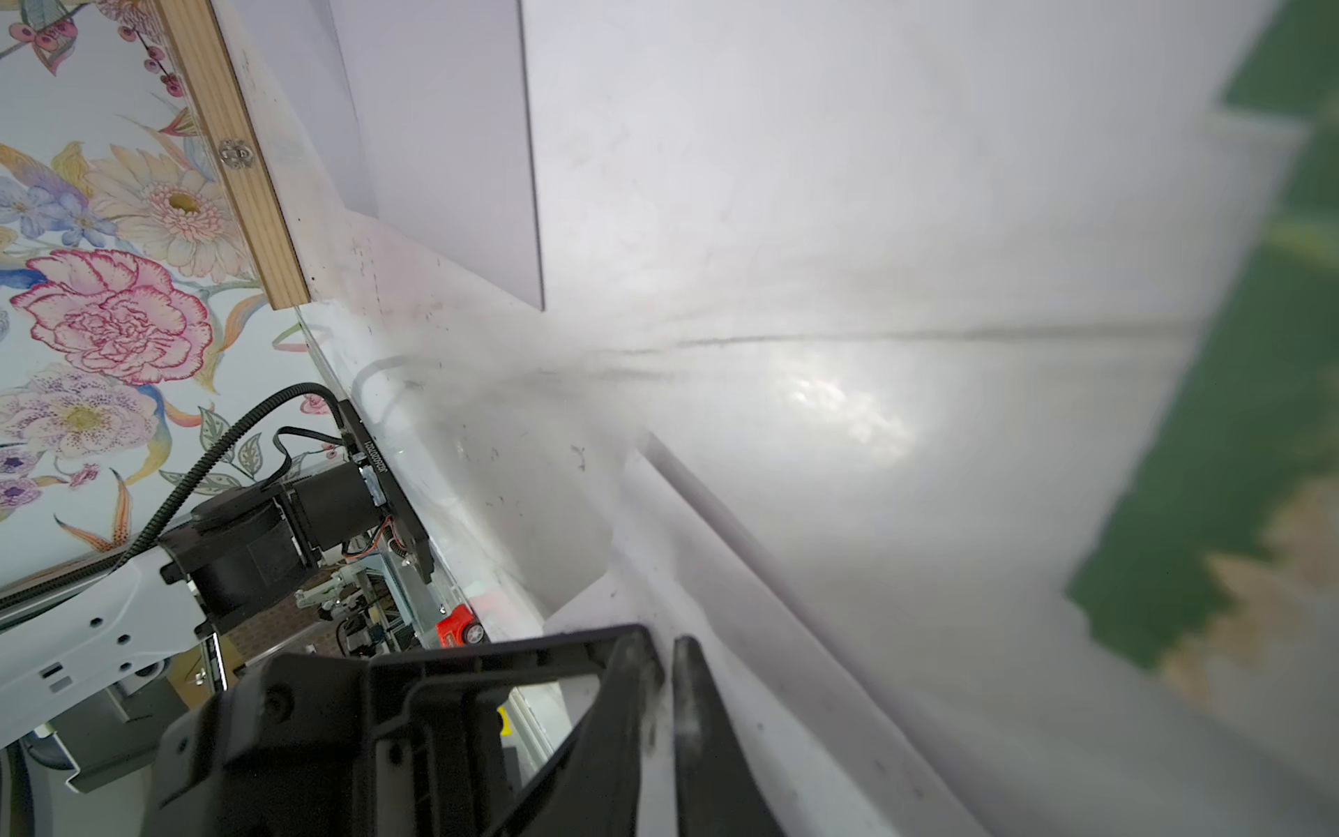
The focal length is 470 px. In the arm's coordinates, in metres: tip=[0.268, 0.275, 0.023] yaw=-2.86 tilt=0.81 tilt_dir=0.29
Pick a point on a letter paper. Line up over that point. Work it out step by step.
Letter paper: at (754, 638)
Going straight down, the gripper lands at: (708, 620)
Gap right in the image ≈ 0.012 m
Gap up in the image ≈ 0.005 m (measured parallel to the ground, though from here the point appears below the landing spot)
Image right, in the arm's axes = (cos(yaw), sin(yaw)) = (cos(-2.86), sin(-2.86)) = (-0.961, -0.278)
Image up, in the arm's axes = (-sin(yaw), cos(yaw)) = (0.278, -0.961)
Move = gap right * image right + gap up * image up = 0.012 * (-0.961, -0.278) + 0.005 * (0.278, -0.961) = (-0.010, -0.008) m
Target = tip + move = (0.268, 0.275) + (-0.010, -0.008) = (0.258, 0.267) m
Distance to move = sqrt((-0.010)^2 + (-0.008)^2) = 0.013 m
Already lined up (within 0.02 m)? 0.013 < 0.02, so yes
